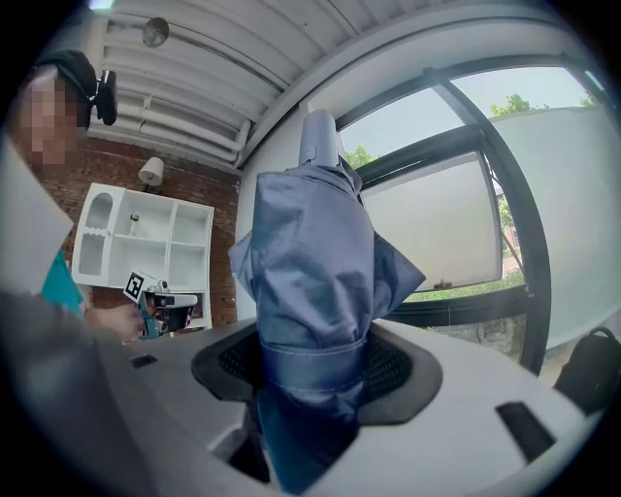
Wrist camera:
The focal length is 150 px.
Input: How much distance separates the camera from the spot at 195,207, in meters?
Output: approx. 0.949 meters
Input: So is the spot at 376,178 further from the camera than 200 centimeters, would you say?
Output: nope
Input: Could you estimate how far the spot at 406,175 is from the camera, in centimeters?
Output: approx. 73.4 centimeters
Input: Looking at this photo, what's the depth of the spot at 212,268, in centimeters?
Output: approx. 121.0 centimeters
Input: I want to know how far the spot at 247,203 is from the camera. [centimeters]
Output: approx. 131.6 centimeters
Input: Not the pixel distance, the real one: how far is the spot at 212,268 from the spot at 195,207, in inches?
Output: approx. 22.6 inches
